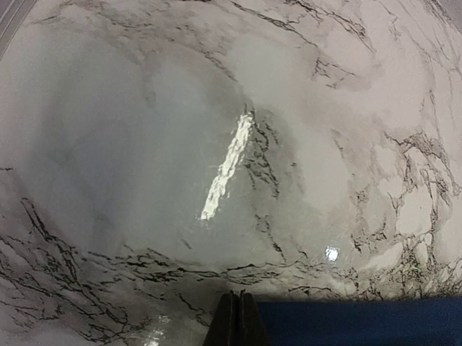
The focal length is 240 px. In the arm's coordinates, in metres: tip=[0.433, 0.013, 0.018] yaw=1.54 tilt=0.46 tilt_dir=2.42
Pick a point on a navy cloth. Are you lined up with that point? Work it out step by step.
Navy cloth: at (323, 324)
Spot straight below the gripper: (229, 289)
Offset right in the picture ≈ 0.053 m
Offset up in the picture ≈ -0.034 m
Picture right, in the arm's axes = (cos(yaw), sin(yaw)) = (cos(1.54), sin(1.54)) = (0.031, 1.000)
Picture up, in the arm's axes = (-sin(yaw), cos(yaw)) = (-1.000, 0.031)
Move = offset right × picture right + offset up × picture up = 0.053 × (0.031, 1.000) + (-0.034) × (-1.000, 0.031) = (0.036, 0.052) m
New position = tip + move = (0.433, 0.013) + (0.036, 0.052) = (0.469, 0.065) m
Length of the move = √(0.036² + 0.052²) = 0.063 m
Lined up (within 0.02 m)? 0.063 ≥ 0.02, so no
